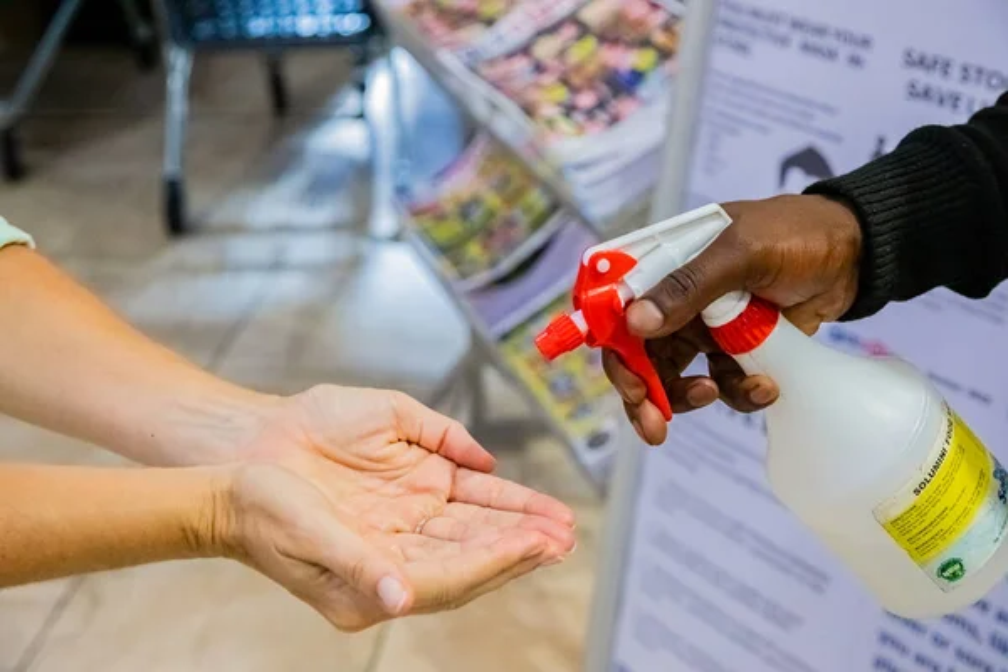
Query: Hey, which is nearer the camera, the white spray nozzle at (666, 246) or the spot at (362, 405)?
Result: the white spray nozzle at (666, 246)
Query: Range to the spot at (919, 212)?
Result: 122.4 cm
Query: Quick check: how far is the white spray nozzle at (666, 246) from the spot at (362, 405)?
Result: 34.1 cm
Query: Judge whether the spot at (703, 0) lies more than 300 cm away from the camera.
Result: nope
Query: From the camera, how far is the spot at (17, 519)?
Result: 123.2 cm
